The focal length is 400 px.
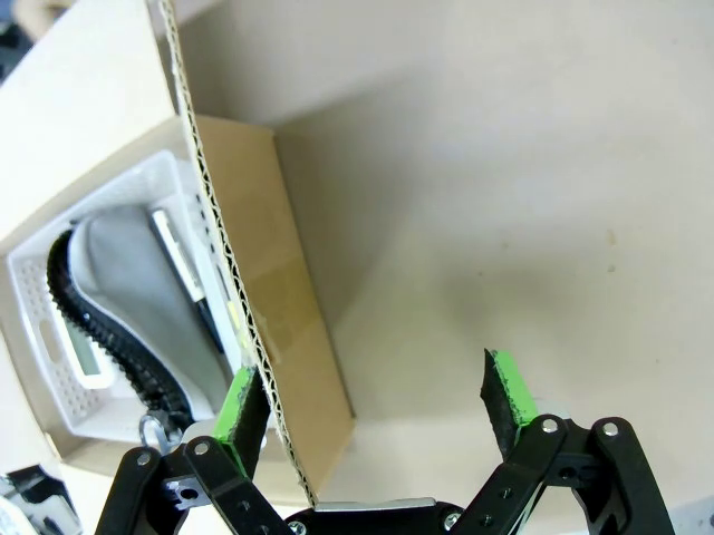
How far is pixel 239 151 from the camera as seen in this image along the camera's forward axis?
0.814 ft

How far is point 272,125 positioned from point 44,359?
0.361 meters

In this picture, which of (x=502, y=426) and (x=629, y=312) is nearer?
(x=502, y=426)

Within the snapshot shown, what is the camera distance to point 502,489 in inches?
3.22

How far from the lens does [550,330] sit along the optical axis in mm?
275

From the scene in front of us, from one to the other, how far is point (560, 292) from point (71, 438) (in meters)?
0.524

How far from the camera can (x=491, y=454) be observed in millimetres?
310

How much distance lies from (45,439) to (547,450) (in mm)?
496

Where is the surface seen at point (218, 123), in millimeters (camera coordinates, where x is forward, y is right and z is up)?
(229, -86, 96)

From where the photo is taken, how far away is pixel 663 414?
0.259 meters

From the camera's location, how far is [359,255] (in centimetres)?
30.4

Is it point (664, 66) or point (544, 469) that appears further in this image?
point (664, 66)

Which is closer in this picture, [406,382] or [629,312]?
[629,312]

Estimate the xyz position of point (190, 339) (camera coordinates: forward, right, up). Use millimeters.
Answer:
(297, -130, -48)

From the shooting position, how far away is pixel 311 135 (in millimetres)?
293

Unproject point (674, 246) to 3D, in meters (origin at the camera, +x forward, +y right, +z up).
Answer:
(0.233, 0.231, 0.023)

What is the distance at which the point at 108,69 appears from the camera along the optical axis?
0.196m

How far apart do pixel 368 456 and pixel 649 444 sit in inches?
10.07

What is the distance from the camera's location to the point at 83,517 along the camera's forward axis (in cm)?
35.1

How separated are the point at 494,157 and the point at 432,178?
46 millimetres

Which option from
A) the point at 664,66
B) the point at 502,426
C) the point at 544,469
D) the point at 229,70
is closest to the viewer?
the point at 544,469

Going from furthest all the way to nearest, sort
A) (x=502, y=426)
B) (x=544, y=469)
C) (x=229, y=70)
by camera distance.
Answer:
1. (x=229, y=70)
2. (x=502, y=426)
3. (x=544, y=469)

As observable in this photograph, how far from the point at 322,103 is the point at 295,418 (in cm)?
22.4
